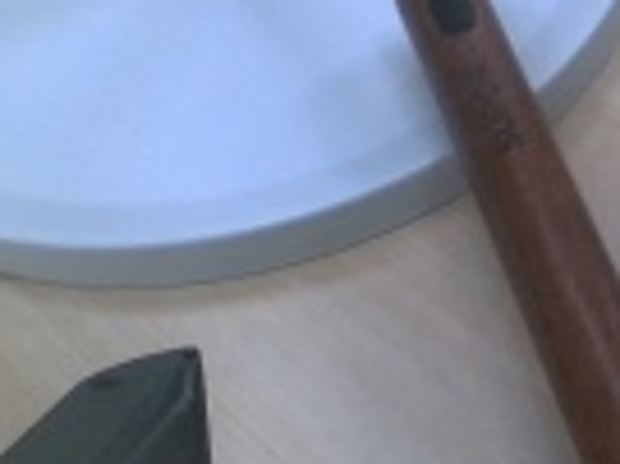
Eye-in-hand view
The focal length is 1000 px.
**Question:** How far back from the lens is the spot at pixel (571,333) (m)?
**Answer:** Around 0.151 metres

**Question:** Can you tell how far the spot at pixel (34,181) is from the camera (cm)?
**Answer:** Around 21.7 centimetres

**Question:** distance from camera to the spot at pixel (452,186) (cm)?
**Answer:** Around 20.0 centimetres

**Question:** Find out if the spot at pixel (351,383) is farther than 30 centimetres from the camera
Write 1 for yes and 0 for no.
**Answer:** 0

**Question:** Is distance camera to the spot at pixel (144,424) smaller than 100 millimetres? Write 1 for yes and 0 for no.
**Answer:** 1

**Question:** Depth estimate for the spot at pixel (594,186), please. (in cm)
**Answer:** Around 19.7 centimetres

